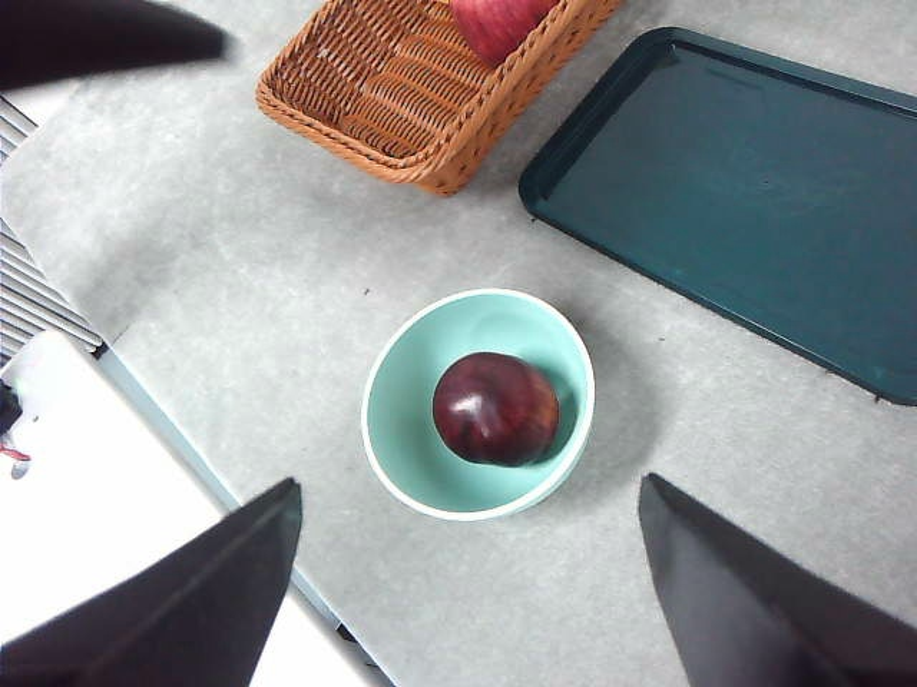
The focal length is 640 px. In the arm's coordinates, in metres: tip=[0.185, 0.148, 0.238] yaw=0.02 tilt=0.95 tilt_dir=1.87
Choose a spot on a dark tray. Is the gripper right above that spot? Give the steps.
Dark tray: pixel (745, 188)
Spot straight below the gripper: (639, 629)
Offset right in the picture ≈ 0.091 m
Offset up in the picture ≈ 0.229 m
Picture right, in the arm's axes = (cos(yaw), sin(yaw)) = (cos(0.02), sin(0.02)) = (1.000, 0.020)
Picture up, in the arm's axes = (-sin(yaw), cos(yaw)) = (-0.020, 1.000)
Move = offset right × picture right + offset up × picture up = 0.091 × (1.000, 0.020) + 0.229 × (-0.020, 1.000) = (0.086, 0.231) m
Goal = tip + move = (0.185, 0.148) + (0.086, 0.231) = (0.271, 0.379) m
Distance to move = √(0.086² + 0.231²) = 0.246 m
Lined up (within 0.02 m)? 0.246 ≥ 0.02, so no
